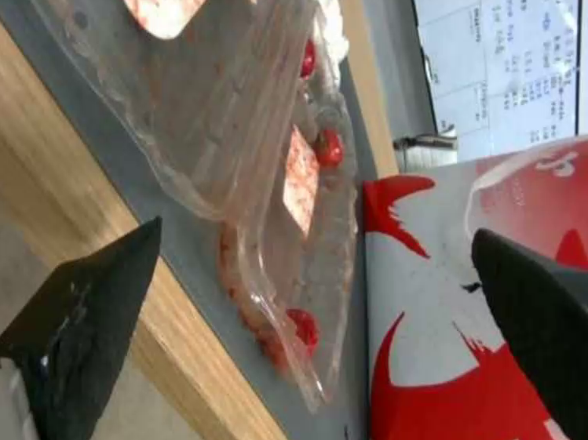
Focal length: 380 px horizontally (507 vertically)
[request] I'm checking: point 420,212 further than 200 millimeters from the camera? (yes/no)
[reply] Yes.
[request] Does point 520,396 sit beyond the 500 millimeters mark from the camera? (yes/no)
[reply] No.
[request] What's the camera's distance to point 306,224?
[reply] Roughly 230 millimeters from the viewpoint.
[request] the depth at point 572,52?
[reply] Its depth is about 2558 millimeters.
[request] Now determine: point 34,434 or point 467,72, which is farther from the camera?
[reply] Point 467,72 sits farther back.
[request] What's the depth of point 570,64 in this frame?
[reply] The camera is 2594 millimeters from point 570,64.
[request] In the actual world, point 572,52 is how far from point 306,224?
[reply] That's roughly 3076 millimeters.
